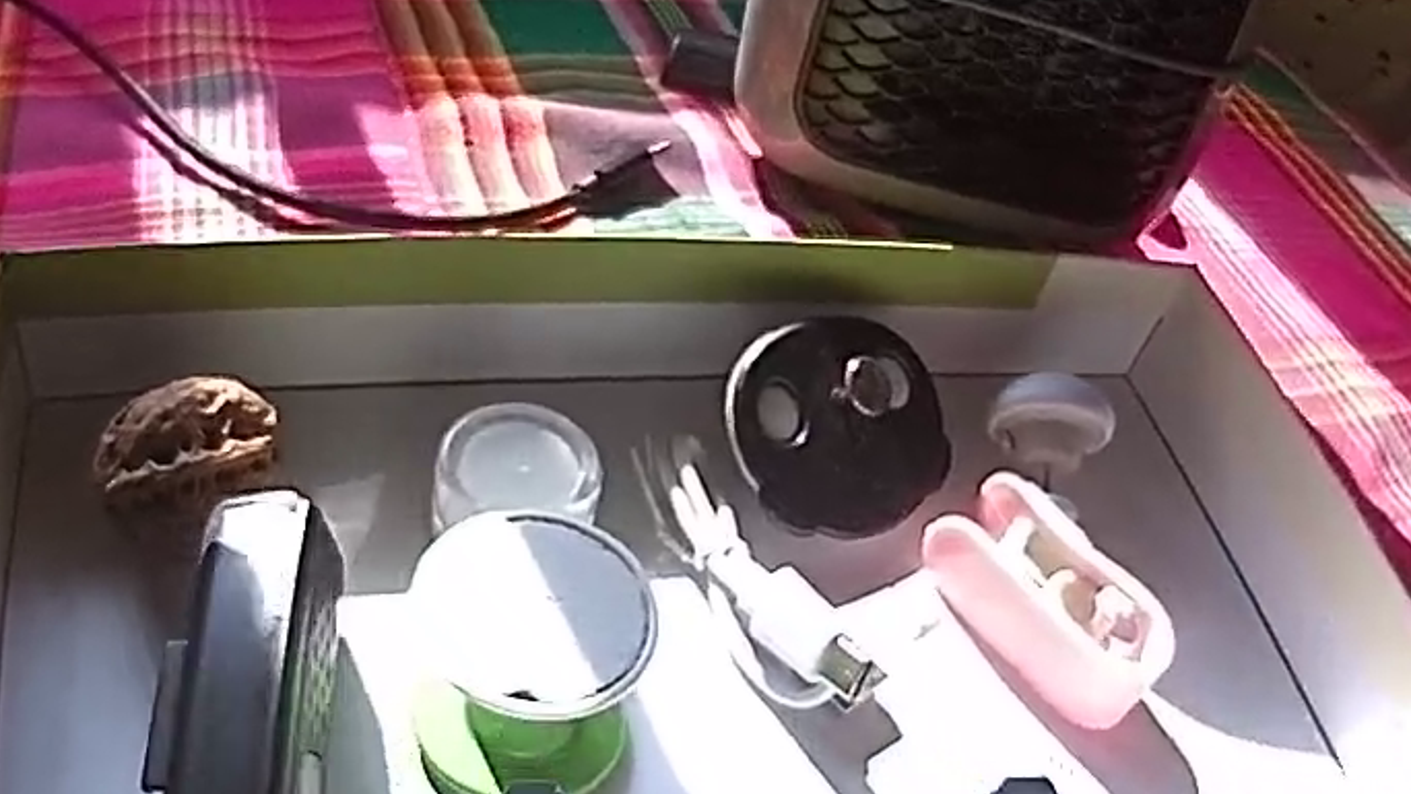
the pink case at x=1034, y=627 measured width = 3 cm
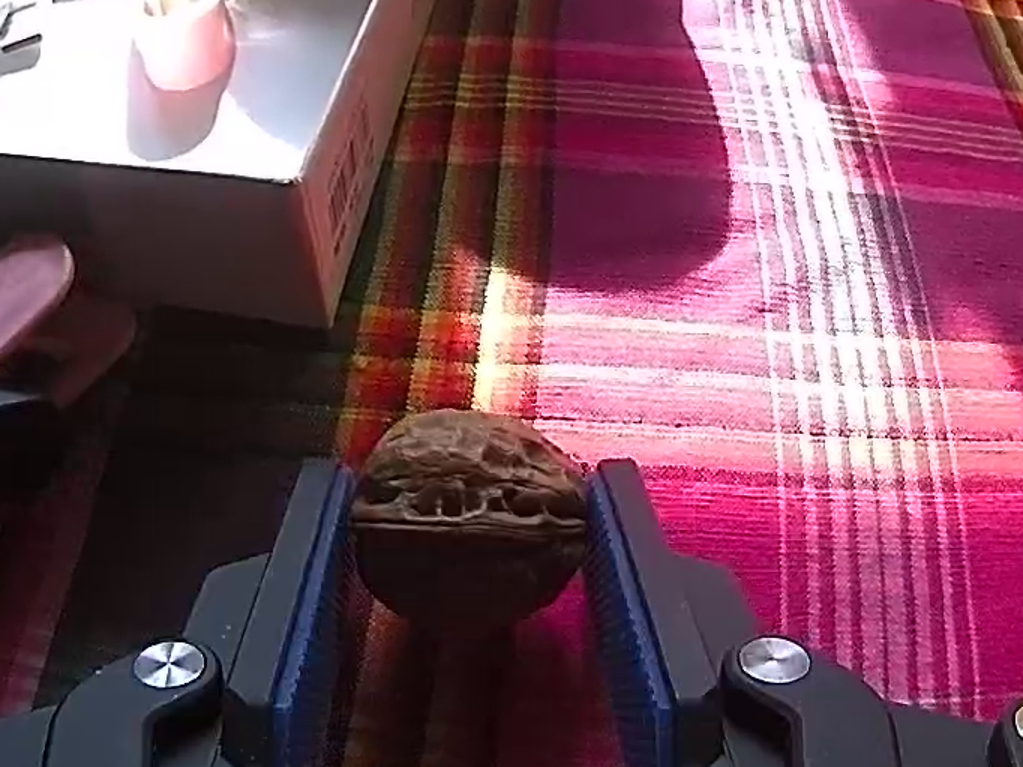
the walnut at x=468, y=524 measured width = 3 cm
